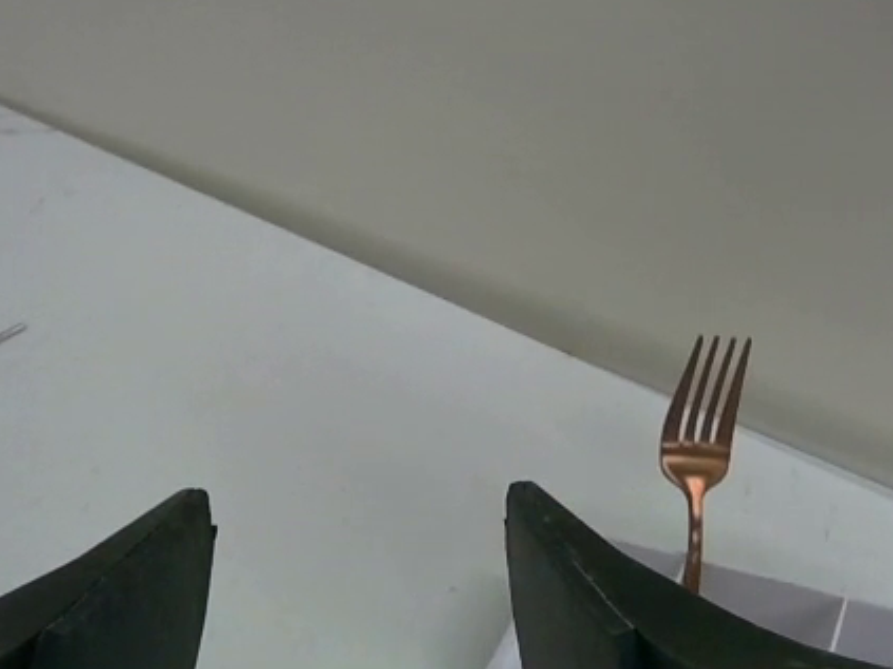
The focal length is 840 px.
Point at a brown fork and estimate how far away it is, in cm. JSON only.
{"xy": [695, 433], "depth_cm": 30.8}
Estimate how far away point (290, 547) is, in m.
0.413
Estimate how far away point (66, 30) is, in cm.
52.3
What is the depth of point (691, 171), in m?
0.379
